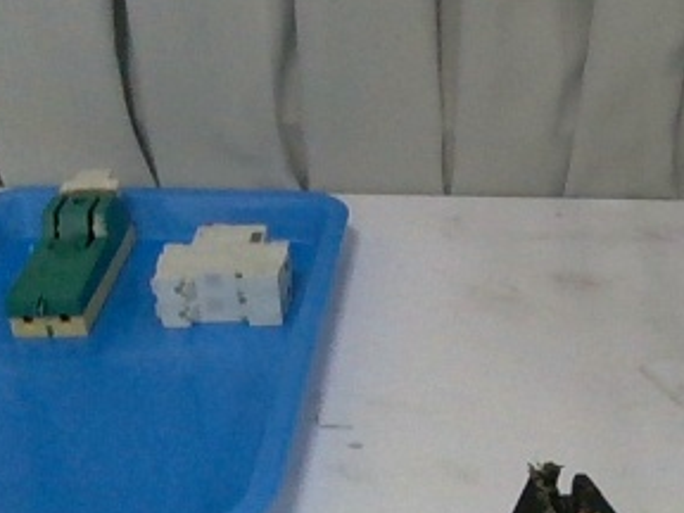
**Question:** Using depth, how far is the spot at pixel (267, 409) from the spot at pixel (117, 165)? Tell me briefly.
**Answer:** Around 28.7 centimetres.

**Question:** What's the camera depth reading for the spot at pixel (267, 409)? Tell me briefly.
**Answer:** Looks like 52.7 centimetres.

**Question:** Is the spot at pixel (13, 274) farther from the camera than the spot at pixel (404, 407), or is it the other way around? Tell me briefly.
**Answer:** The spot at pixel (13, 274), it's more distant.

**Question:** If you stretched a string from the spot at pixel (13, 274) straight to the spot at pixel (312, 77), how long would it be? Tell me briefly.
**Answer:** Somewhere around 23.9 centimetres.

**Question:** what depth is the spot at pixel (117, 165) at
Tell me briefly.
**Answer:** 73.5 centimetres, roughly.

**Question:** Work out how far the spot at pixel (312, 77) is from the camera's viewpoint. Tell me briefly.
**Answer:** I'd say 67.0 centimetres.

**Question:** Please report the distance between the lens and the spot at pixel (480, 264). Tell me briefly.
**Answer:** Depth: 64.4 centimetres.

